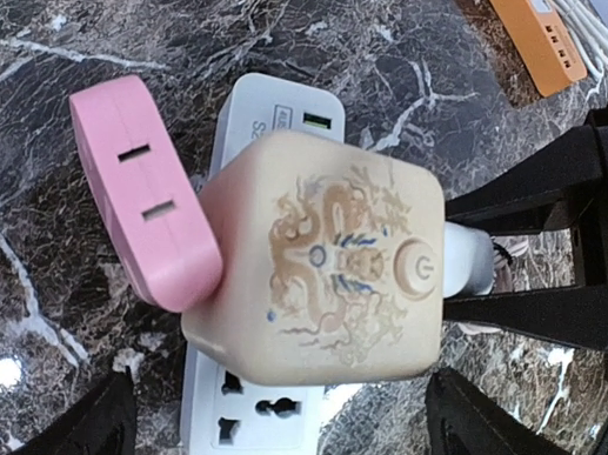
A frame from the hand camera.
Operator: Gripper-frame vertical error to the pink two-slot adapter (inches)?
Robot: up: 2.1
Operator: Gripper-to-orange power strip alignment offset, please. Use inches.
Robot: right: 7.8; up: 3.7
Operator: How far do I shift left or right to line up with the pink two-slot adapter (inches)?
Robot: left: 1.1
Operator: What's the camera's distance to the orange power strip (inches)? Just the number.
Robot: 9.9
